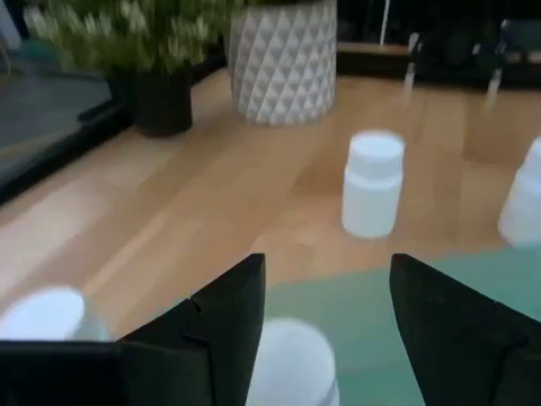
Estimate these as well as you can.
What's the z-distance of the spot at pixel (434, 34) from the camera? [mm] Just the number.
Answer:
483
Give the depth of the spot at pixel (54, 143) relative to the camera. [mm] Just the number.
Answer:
386
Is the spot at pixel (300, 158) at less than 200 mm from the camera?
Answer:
Nope.
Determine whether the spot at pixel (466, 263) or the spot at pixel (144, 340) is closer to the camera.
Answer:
spot at pixel (144, 340)
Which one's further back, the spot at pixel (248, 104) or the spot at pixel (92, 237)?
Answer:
spot at pixel (248, 104)
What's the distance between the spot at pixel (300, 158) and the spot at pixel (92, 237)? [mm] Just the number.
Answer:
198
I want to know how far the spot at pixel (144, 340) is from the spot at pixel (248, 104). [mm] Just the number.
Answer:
389
